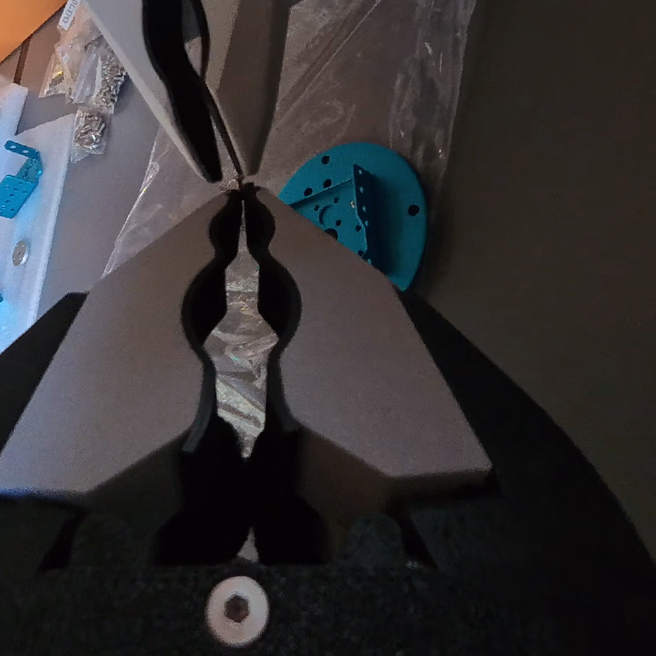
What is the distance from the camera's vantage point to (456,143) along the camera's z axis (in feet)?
0.612

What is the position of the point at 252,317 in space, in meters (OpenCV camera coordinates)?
(-0.034, -0.006, 0.232)

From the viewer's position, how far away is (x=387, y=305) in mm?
96

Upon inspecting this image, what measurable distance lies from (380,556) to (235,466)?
0.167 m

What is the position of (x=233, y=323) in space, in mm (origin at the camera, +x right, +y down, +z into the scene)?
(-44, -3, 238)

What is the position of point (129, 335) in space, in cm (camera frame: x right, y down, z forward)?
(-3.3, 0.1, 8.3)

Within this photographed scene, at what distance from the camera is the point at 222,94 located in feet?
0.402

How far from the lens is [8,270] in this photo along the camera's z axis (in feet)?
1.249

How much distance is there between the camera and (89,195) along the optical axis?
33.1 centimetres

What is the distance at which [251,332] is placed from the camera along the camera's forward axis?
0.232 metres

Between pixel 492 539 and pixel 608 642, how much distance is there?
0.012 meters

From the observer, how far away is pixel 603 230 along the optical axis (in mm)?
160

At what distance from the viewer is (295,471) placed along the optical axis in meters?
0.077

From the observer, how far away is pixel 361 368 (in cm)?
8.4
